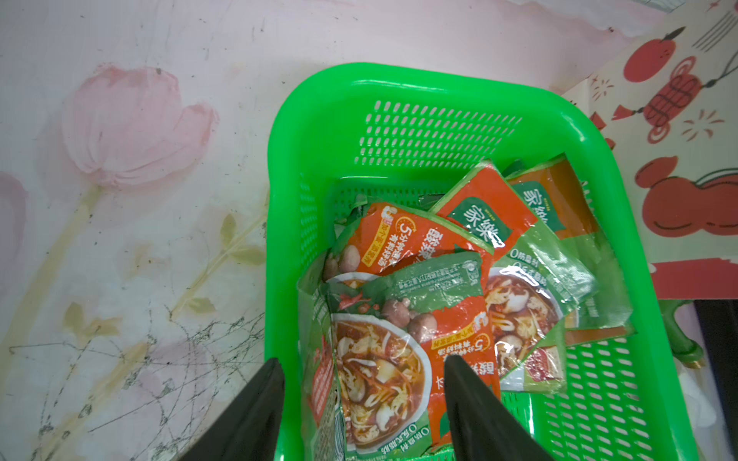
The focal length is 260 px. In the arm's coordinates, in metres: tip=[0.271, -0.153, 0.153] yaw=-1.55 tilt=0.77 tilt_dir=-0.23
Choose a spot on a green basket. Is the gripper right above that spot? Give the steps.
Green basket: at (385, 131)
Where the gripper would land: (334, 339)
Offset right in the image ≈ 0.036 m
Offset up in the image ≈ 0.147 m
Image right, in the arm's axes = (cos(yaw), sin(yaw)) = (cos(-1.55), sin(-1.55)) = (0.021, -1.000)
Image up, in the arm's axes = (-sin(yaw), cos(yaw)) = (1.000, 0.021)
Move = offset right × image right + offset up × image up = 0.036 × (0.021, -1.000) + 0.147 × (1.000, 0.021) = (0.148, -0.033) m
Goal = tip + move = (0.271, -0.153) + (0.148, -0.033) = (0.419, -0.186) m
Length of the move = √(0.148² + (-0.033)²) = 0.152 m
Lined up (within 0.02 m)? 0.152 ≥ 0.02, so no
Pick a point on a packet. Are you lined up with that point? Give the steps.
Packet: at (411, 319)
Where the gripper would land: (334, 339)
Offset right in the image ≈ 0.047 m
Offset up in the image ≈ 0.012 m
Image right, in the arm's axes = (cos(yaw), sin(yaw)) = (cos(-1.55), sin(-1.55)) = (0.021, -1.000)
Image up, in the arm's axes = (-sin(yaw), cos(yaw)) = (1.000, 0.021)
Move = offset right × image right + offset up × image up = 0.047 × (0.021, -1.000) + 0.012 × (1.000, 0.021) = (0.013, -0.047) m
Goal = tip + move = (0.271, -0.153) + (0.013, -0.047) = (0.284, -0.200) m
Length of the move = √(0.013² + (-0.047)²) = 0.049 m
Lined up (within 0.02 m)? 0.049 ≥ 0.02, so no
